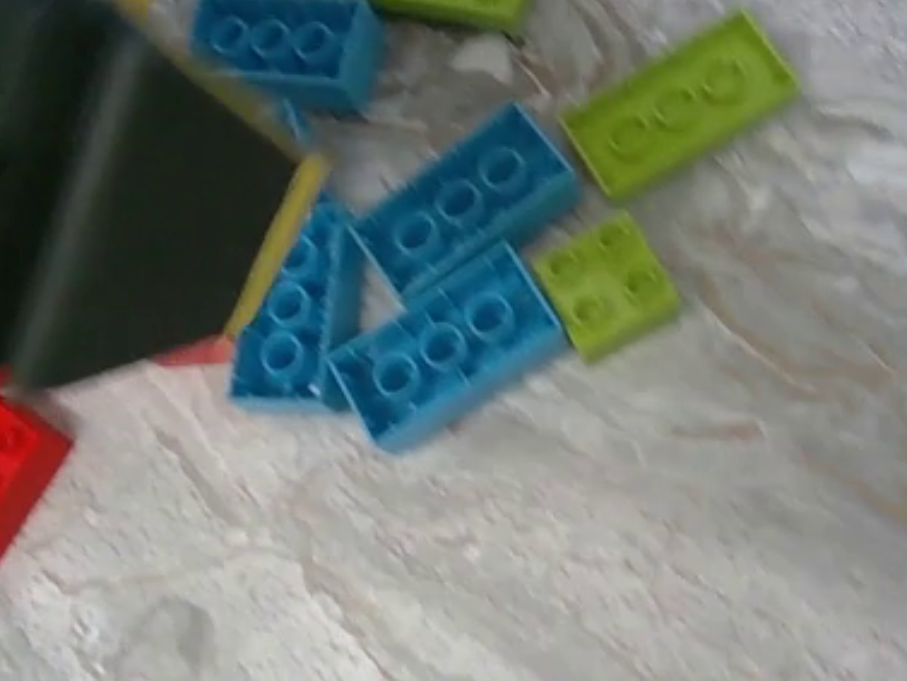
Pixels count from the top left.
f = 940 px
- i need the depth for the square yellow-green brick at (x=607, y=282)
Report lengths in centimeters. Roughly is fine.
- About 27 centimeters.
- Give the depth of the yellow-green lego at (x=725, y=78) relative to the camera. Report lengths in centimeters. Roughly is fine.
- Roughly 28 centimeters from the viewpoint.
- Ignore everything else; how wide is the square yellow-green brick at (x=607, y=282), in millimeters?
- 31 millimeters, roughly.
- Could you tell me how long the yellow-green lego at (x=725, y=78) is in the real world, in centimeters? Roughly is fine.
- About 6 centimeters.
